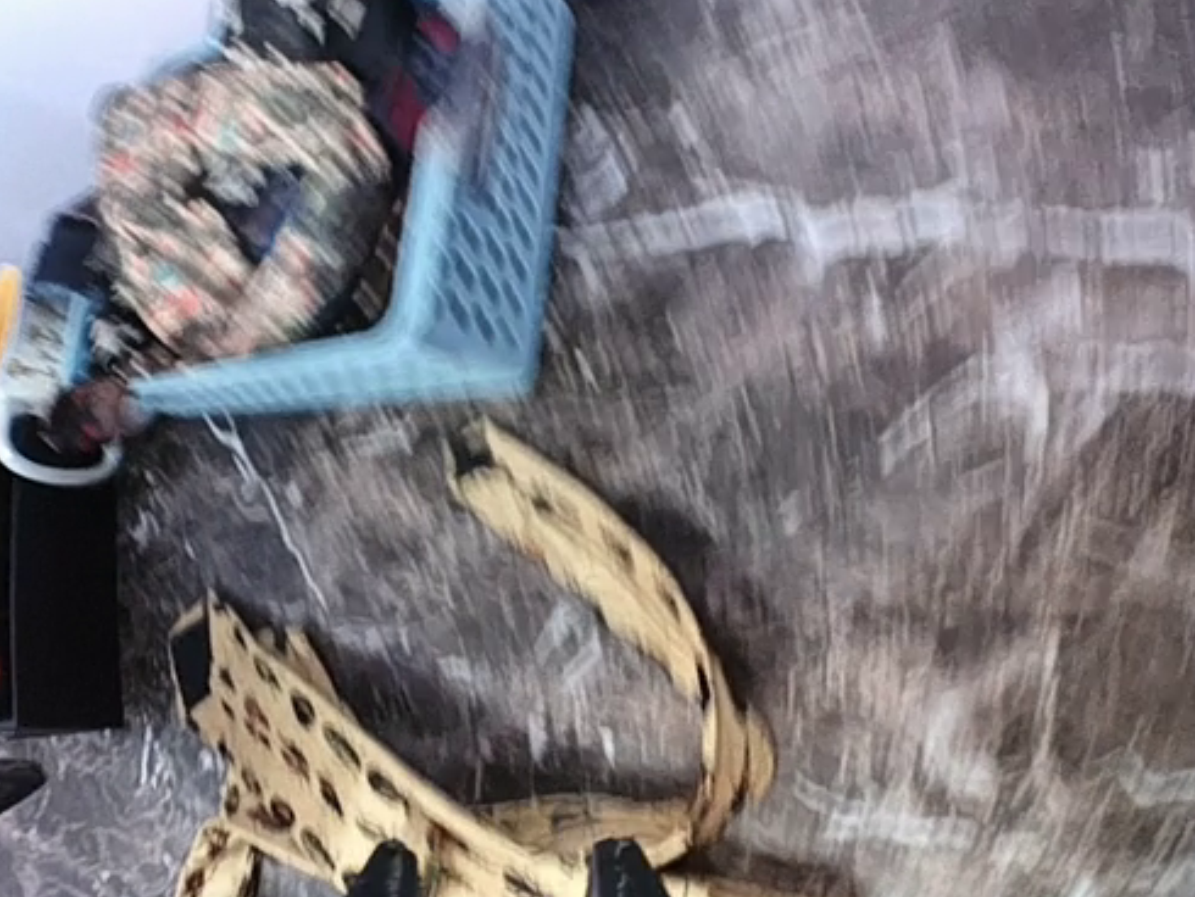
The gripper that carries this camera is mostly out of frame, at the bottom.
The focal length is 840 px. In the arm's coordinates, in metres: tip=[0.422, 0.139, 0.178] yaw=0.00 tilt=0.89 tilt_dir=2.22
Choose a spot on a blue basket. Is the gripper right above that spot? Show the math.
Blue basket: pixel (457, 335)
Spot straight below the gripper: (855, 724)
Error right in the image: about -0.114 m
Error up in the image: about 0.134 m
Image right, in the arm's axes = (cos(yaw), sin(yaw)) = (cos(0.00), sin(0.00)) = (1.000, 0.000)
Image up, in the arm's axes = (-sin(yaw), cos(yaw)) = (0.000, 1.000)
Move = error right * image right + error up * image up = -0.114 * (1.000, 0.000) + 0.134 * (0.000, 1.000) = (-0.114, 0.134) m
New position = tip + move = (0.422, 0.139) + (-0.114, 0.134) = (0.308, 0.273) m
Distance to move = sqrt((-0.114)^2 + 0.134^2) = 0.176 m
Lined up (within 0.02 m)? 0.176 >= 0.02, so no
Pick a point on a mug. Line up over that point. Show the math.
Mug: pixel (28, 340)
Spot straight below the gripper: (855, 724)
Error right in the image: about -0.397 m
Error up in the image: about 0.190 m
Image right, in the arm's axes = (cos(yaw), sin(yaw)) = (cos(0.00), sin(0.00)) = (1.000, 0.000)
Image up, in the arm's axes = (-sin(yaw), cos(yaw)) = (0.000, 1.000)
Move = error right * image right + error up * image up = -0.397 * (1.000, 0.000) + 0.190 * (0.000, 1.000) = (-0.397, 0.190) m
New position = tip + move = (0.422, 0.139) + (-0.397, 0.190) = (0.025, 0.329) m
Distance to move = sqrt((-0.397)^2 + 0.190^2) = 0.440 m
Lined up before the move (within 0.02 m)? 0.440 >= 0.02, so no
